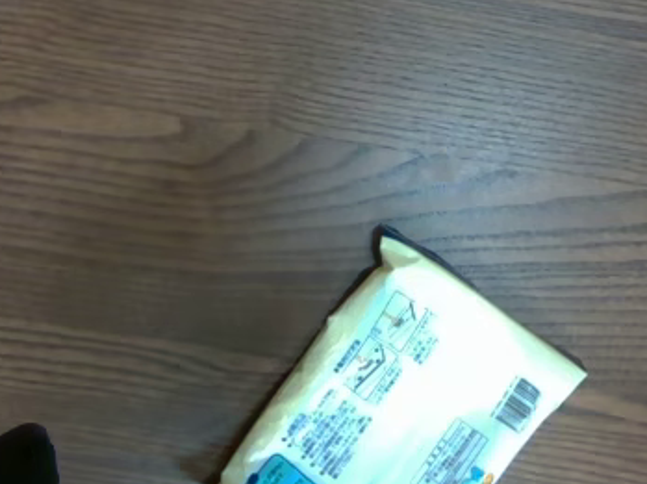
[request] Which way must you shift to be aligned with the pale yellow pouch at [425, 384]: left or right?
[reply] right
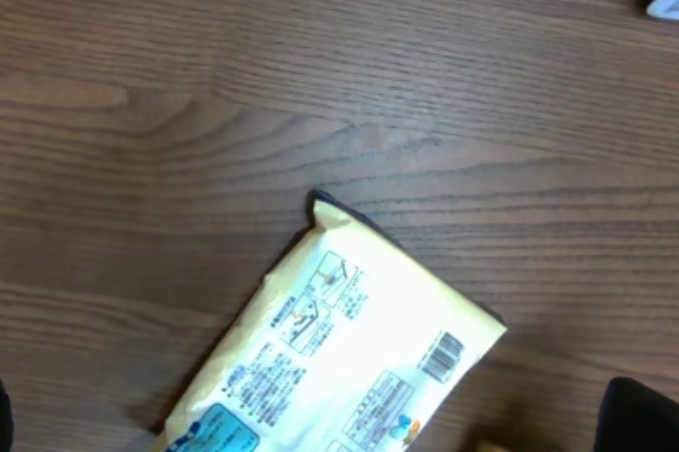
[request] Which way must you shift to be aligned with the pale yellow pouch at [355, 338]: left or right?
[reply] right
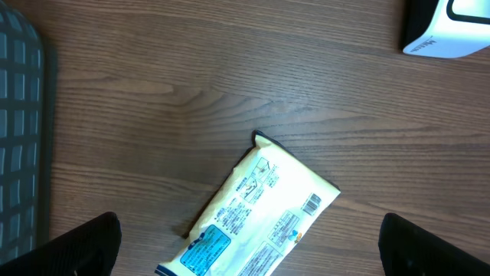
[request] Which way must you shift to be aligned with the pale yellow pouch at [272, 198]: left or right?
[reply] right
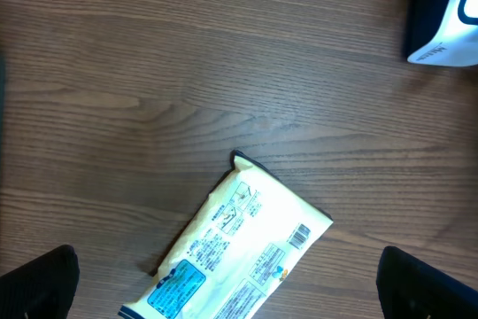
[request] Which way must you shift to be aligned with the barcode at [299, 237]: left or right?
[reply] right
